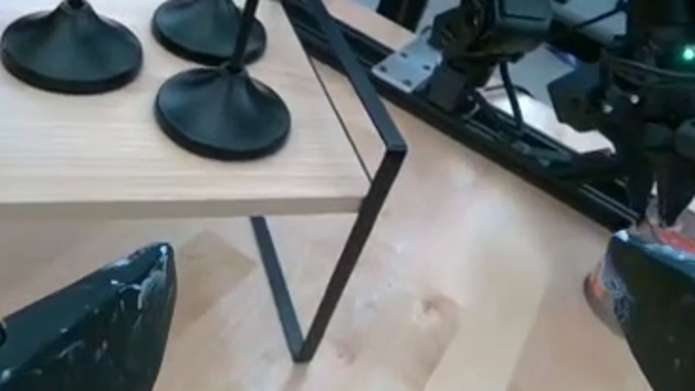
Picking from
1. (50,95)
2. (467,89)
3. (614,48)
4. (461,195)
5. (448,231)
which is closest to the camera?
(50,95)

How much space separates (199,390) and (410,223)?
236mm

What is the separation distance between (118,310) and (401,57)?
25.53 inches

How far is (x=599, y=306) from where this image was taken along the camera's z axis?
20.16 inches

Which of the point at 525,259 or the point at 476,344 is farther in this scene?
the point at 525,259

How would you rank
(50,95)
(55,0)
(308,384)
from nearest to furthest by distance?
(50,95) < (55,0) < (308,384)

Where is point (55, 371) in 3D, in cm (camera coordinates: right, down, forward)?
(-3.4, 2.0, 7.0)

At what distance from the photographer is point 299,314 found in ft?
1.387

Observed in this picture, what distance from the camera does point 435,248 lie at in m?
0.515

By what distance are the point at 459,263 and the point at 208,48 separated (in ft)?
0.915

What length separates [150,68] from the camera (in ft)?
1.063

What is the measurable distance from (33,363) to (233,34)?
1.008ft

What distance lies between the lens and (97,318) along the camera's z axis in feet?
0.259

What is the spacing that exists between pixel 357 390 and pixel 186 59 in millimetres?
228

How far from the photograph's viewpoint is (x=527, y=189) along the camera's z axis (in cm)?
62.2

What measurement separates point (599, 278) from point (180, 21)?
392mm

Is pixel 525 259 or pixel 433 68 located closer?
pixel 525 259

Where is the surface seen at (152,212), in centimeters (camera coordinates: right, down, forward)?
(-8.4, 0.7, 26.0)

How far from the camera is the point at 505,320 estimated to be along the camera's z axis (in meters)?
0.479

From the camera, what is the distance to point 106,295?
0.083 m

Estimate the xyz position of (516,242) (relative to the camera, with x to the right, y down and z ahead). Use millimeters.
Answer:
(150, 41, 554)

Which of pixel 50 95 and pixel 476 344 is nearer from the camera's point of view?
pixel 50 95

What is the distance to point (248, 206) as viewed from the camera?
0.910 feet
